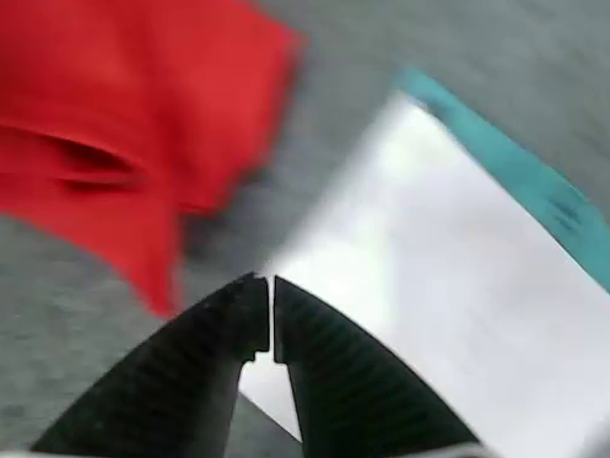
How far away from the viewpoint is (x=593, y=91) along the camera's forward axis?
280mm

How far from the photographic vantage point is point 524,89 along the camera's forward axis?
0.27 meters

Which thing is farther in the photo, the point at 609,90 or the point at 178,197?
the point at 609,90

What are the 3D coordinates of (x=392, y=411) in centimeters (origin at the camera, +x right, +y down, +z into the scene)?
(1.4, 3.0, 9.2)

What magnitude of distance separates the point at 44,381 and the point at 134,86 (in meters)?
0.14

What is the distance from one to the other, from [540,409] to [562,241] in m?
0.08

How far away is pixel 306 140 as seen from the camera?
255 millimetres

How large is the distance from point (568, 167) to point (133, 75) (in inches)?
8.50

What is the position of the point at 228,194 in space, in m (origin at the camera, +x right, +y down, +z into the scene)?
(-0.035, -0.016, 0.253)

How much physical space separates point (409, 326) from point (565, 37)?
15.9 centimetres

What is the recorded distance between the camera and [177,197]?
234mm

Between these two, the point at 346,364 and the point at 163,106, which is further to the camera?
the point at 163,106

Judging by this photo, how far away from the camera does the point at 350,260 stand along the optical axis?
0.24 meters

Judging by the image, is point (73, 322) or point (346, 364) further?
point (73, 322)

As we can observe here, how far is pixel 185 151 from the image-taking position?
0.23m

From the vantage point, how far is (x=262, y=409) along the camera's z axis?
0.28 m

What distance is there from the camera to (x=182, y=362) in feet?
0.34

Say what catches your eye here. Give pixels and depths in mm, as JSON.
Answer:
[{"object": "white shirt", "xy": [469, 300], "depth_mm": 250}]
